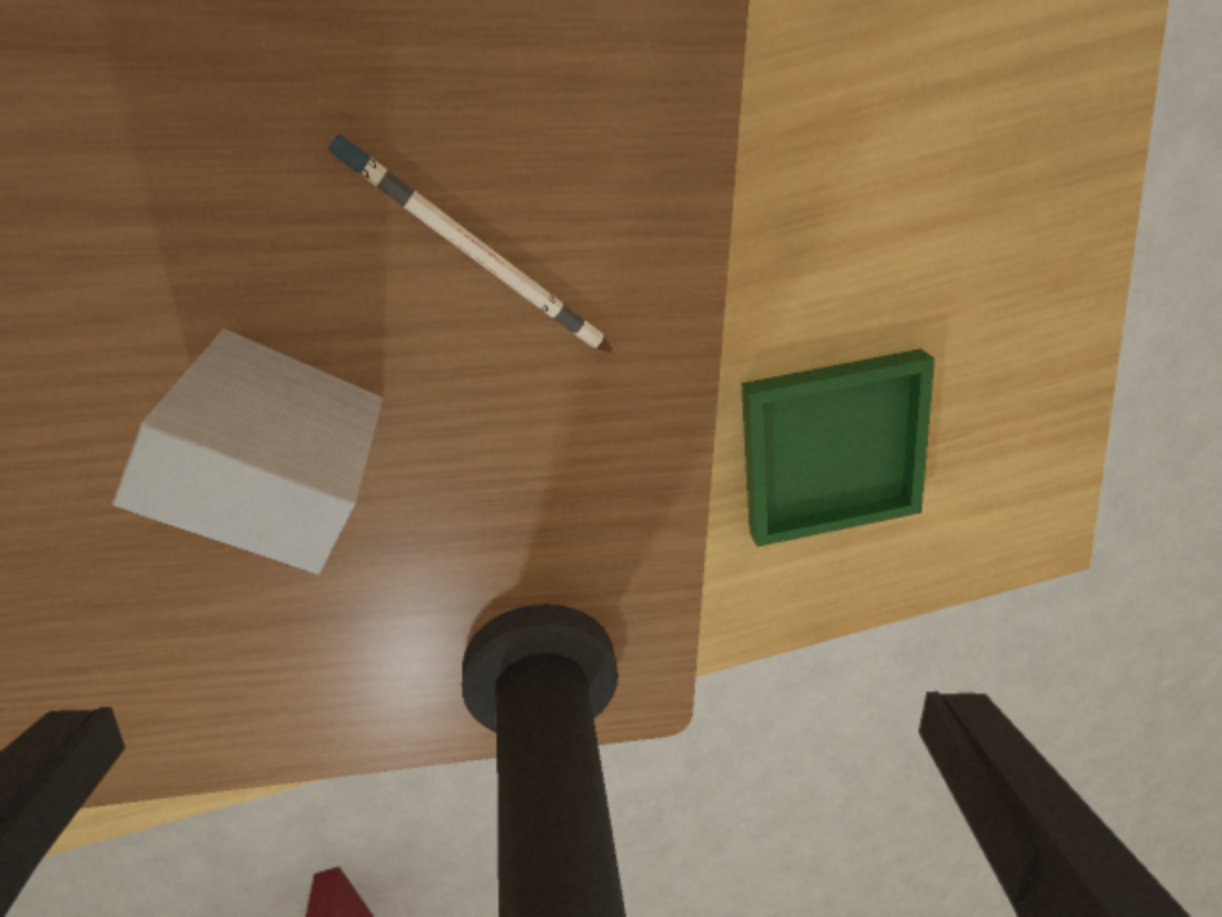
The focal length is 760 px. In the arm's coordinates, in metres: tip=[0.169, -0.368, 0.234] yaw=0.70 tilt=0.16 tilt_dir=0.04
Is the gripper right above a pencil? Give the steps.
Pencil: at (464, 241)
Going straight down, the gripper lands at: (493, 252)
Offset right in the picture: about -0.012 m
Offset up in the picture: about 0.006 m
Picture right, in the arm's axes = (cos(yaw), sin(yaw)) = (cos(0.70), sin(0.70)) = (0.765, 0.644)
Picture up, in the arm's axes = (-sin(yaw), cos(yaw)) = (-0.644, 0.765)
Move = offset right * picture right + offset up * picture up = -0.012 * (0.765, 0.644) + 0.006 * (-0.644, 0.765) = (-0.013, -0.003) m
New position = tip + move = (0.169, -0.368) + (-0.013, -0.003) = (0.156, -0.371) m
Distance to move = sqrt((-0.013)^2 + (-0.003)^2) = 0.013 m
Lined up (within 0.02 m)? 0.013 < 0.02, so yes
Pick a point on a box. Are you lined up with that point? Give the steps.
Box: at (254, 453)
Going straight down, the gripper lands at: (493, 252)
Offset right in the picture: about -0.089 m
Offset up in the picture: about -0.047 m
Picture right, in the arm's axes = (cos(yaw), sin(yaw)) = (cos(0.70), sin(0.70)) = (0.765, 0.644)
Picture up, in the arm's axes = (-sin(yaw), cos(yaw)) = (-0.644, 0.765)
Move = offset right * picture right + offset up * picture up = -0.089 * (0.765, 0.644) + (-0.047) * (-0.644, 0.765) = (-0.038, -0.093) m
New position = tip + move = (0.169, -0.368) + (-0.038, -0.093) = (0.131, -0.461) m
Distance to move = sqrt((-0.038)^2 + (-0.093)^2) = 0.100 m
Lined up (within 0.02 m)? 0.100 >= 0.02, so no
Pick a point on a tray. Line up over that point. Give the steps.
Tray: at (837, 446)
Going straight down, the gripper lands at: (493, 252)
Offset right in the picture: about 0.173 m
Offset up in the picture: about -0.110 m
Picture right, in the arm's axes = (cos(yaw), sin(yaw)) = (cos(0.70), sin(0.70)) = (0.765, 0.644)
Picture up, in the arm's axes = (-sin(yaw), cos(yaw)) = (-0.644, 0.765)
Move = offset right * picture right + offset up * picture up = 0.173 * (0.765, 0.644) + (-0.110) * (-0.644, 0.765) = (0.203, 0.027) m
New position = tip + move = (0.169, -0.368) + (0.203, 0.027) = (0.372, -0.341) m
Distance to move = sqrt(0.203^2 + 0.027^2) = 0.205 m
Already lined up (within 0.02 m)? 0.205 >= 0.02, so no
